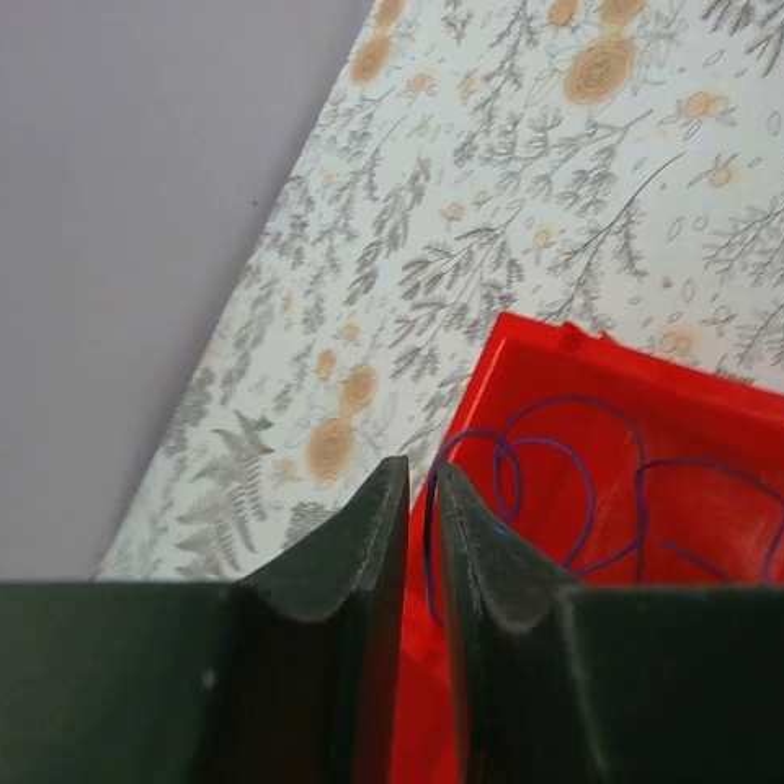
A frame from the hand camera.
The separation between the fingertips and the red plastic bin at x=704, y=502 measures 15.4 centimeters.
